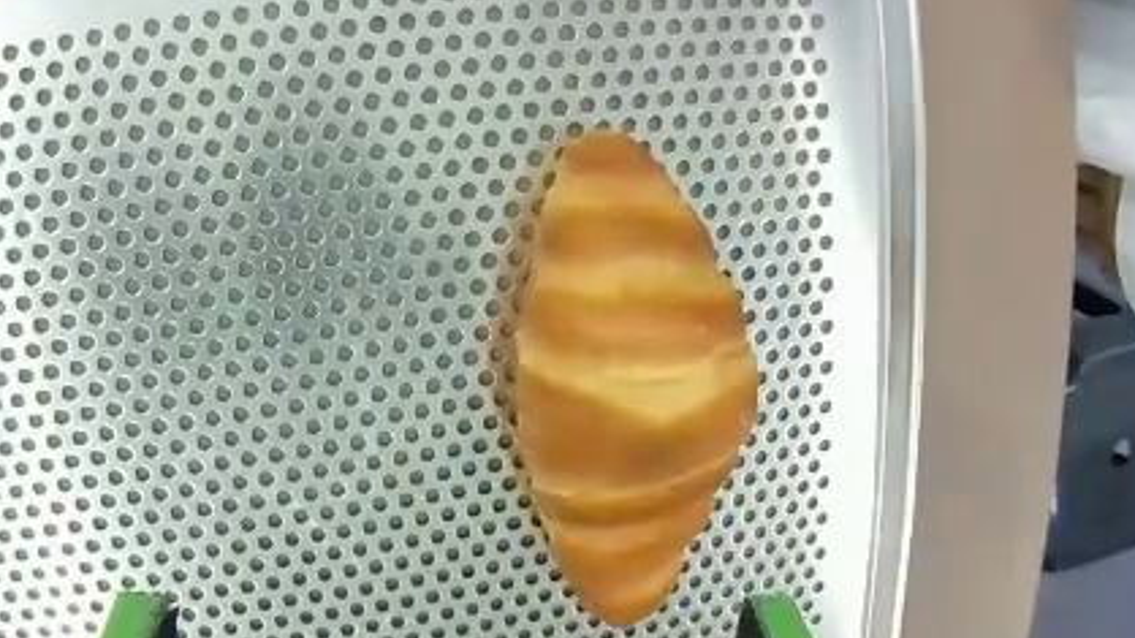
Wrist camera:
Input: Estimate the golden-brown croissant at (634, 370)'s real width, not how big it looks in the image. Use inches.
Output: around 2.7 inches
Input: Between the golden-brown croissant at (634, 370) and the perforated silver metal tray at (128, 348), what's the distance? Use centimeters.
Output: around 14.0 centimeters
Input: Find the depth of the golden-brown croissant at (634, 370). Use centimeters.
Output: around 24.6 centimeters
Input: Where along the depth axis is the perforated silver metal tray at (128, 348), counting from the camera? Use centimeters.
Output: around 27.0 centimeters
